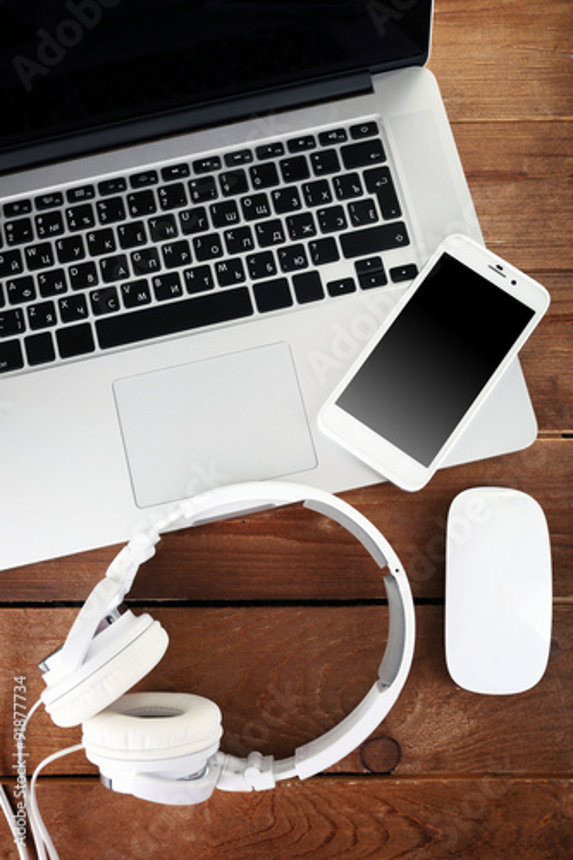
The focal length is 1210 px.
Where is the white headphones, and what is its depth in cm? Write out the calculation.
Location: (181, 719)
Opposite edges: (57, 723), (401, 571)
Size in the image = √((401 - 57)² + (723 - 571)²) = 376 px
Real size ≈ 19.8 cm
Distance = focal length × real size / size in the image = 1210 × 19.8 / 376 = 63.7 cm
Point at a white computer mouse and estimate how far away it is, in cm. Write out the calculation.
Location: (498, 590)
Opposite edges: (496, 487), (498, 694)
Size in the image = √((498 - 496)² + (694 - 487)²) = 207 px
Real size ≈ 11.5 cm
Distance = focal length × real size / size in the image = 1210 × 11.5 / 207 = 67.2 cm
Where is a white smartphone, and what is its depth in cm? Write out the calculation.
Location: (434, 362)
Opposite edges: (363, 461), (505, 262)
Size in the image = √((505 - 363)² + (461 - 262)²) = 244 px
Real size ≈ 13.9 cm
Distance = focal length × real size / size in the image = 1210 × 13.9 / 244 = 68.9 cm
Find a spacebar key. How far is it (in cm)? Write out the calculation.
Location: (174, 317)
Opposite edges: (98, 336), (250, 300)
Size in the image = √((250 - 98)² + (336 - 300)²) = 156 px
Real size ≈ 9.0 cm
Distance = focal length × real size / size in the image = 1210 × 9.0 / 156 = 69.8 cm
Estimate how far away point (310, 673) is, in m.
0.703
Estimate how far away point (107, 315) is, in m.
0.699
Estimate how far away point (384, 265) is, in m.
0.696
